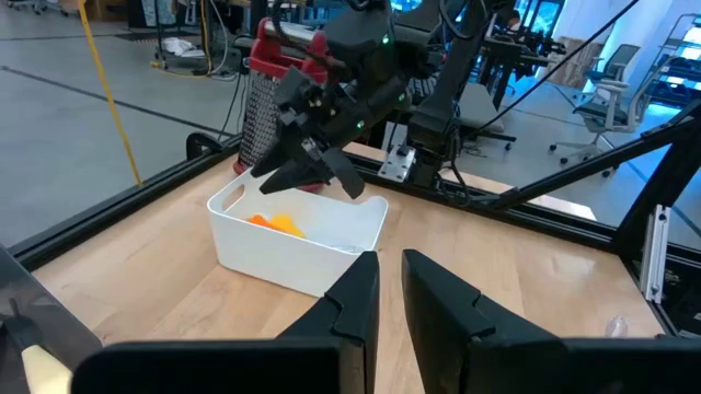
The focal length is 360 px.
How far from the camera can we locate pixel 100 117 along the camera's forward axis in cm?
273.9

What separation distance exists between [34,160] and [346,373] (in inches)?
110.26

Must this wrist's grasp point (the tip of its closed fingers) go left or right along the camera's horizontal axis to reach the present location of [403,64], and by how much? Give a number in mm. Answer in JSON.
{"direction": "right", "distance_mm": 46}

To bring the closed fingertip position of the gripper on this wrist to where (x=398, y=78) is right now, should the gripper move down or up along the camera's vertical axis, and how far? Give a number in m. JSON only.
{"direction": "up", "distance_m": 0.154}

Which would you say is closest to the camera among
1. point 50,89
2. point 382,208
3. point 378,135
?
point 382,208

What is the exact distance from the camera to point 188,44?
4430mm

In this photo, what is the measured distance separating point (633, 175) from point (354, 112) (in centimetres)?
405.5

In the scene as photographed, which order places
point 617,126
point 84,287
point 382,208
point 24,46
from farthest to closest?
1. point 24,46
2. point 617,126
3. point 382,208
4. point 84,287

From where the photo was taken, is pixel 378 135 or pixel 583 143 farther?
pixel 583 143

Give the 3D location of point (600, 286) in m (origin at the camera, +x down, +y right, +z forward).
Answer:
(0.127, 0.366, 0.520)

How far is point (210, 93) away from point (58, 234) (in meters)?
3.609

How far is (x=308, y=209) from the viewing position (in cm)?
50.4

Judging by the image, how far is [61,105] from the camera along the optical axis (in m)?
2.818

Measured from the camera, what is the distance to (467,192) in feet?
2.094

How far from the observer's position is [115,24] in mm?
5239

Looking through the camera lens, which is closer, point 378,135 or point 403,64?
point 403,64

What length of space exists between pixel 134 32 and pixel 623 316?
6344 mm

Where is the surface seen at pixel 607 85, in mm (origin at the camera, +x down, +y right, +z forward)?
(-1148, 2542, 3512)

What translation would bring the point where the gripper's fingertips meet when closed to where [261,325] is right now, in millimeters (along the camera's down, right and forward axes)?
(111, -106, 257)

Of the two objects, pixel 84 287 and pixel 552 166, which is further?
pixel 552 166

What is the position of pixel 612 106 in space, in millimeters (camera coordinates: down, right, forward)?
(-928, 2564, 3468)

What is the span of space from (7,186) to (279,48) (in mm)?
2159

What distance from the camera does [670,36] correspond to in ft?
12.206

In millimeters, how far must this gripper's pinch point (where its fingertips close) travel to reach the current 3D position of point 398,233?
450

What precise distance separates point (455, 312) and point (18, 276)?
1.184 ft

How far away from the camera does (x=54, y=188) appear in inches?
74.46

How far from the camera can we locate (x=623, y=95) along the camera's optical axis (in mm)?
3647
